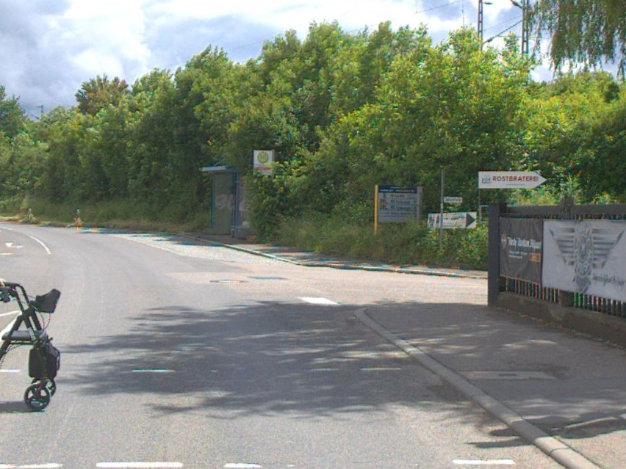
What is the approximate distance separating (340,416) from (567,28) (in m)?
12.2

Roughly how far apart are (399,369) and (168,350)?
262cm

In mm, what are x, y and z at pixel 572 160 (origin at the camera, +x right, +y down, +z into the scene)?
(8105, -2229, 37550)

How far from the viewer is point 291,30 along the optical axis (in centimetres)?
5132

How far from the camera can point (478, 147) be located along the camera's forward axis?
35.6 metres

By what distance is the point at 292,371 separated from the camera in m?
10.8

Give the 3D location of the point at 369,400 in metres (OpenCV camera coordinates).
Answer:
(0.44, 1.22, 9.26)

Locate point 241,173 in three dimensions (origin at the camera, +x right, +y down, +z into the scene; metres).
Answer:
(-2.86, -2.31, 47.23)

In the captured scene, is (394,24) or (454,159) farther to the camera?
(394,24)

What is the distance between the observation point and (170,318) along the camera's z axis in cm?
1562

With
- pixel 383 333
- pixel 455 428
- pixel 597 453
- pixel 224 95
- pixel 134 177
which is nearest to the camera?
pixel 597 453

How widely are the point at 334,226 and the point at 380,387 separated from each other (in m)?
29.7

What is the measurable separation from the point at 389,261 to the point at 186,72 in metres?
31.6

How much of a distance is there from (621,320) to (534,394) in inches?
144

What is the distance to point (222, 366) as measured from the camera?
437 inches

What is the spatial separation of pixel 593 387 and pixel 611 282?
11.9 ft

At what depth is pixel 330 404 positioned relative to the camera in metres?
9.06

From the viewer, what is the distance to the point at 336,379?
1020cm

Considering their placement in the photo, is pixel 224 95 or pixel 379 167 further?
pixel 224 95

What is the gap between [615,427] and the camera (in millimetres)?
7835

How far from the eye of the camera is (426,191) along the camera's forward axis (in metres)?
36.6

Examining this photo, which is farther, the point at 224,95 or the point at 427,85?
the point at 224,95

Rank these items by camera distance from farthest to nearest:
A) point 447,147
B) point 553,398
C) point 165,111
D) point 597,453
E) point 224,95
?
point 165,111
point 224,95
point 447,147
point 553,398
point 597,453
